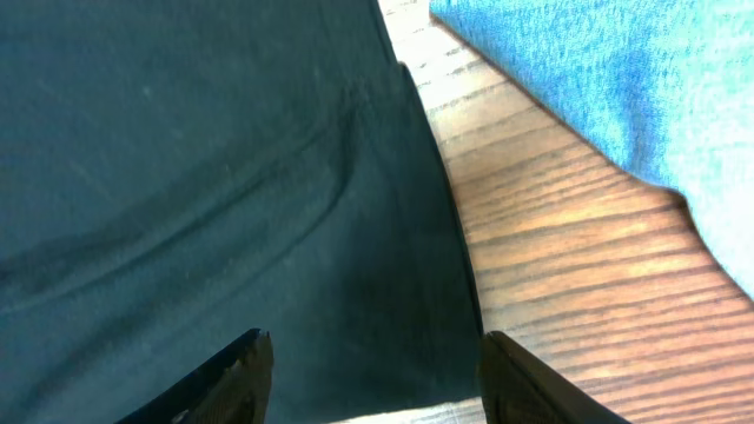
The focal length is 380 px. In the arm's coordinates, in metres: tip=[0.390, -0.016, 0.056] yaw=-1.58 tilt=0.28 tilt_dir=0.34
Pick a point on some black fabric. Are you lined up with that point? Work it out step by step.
Black fabric: pixel (226, 200)
Spot straight below the gripper: (389, 270)
Offset right in the image ≈ -0.069 m
Offset up in the image ≈ 0.027 m
Image right, in the arm's axes = (cos(yaw), sin(yaw)) = (cos(-1.58), sin(-1.58)) = (-0.009, -1.000)
Image up, in the arm's axes = (-sin(yaw), cos(yaw)) = (1.000, -0.009)
Move = offset right × image right + offset up × image up = -0.069 × (-0.009, -1.000) + 0.027 × (1.000, -0.009) = (0.028, 0.069) m
Target = tip + move = (0.390, -0.016) + (0.028, 0.069) = (0.418, 0.053) m
Length of the move = √(0.028² + 0.069²) = 0.074 m
Lined up (within 0.02 m)? 0.074 ≥ 0.02, so no
